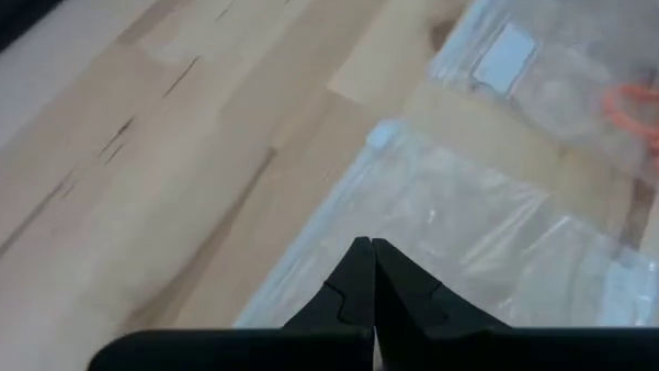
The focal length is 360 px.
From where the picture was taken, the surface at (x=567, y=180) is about 179 mm away.
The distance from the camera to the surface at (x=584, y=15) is 222 mm.
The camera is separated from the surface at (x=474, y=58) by 211 mm.
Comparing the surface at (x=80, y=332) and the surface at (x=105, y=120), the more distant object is the surface at (x=105, y=120).
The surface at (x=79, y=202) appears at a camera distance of 182 mm.
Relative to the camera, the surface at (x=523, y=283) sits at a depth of 160 mm.
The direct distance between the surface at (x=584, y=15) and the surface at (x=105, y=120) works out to 297 mm.
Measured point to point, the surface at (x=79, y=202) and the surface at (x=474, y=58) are 232 mm apart.
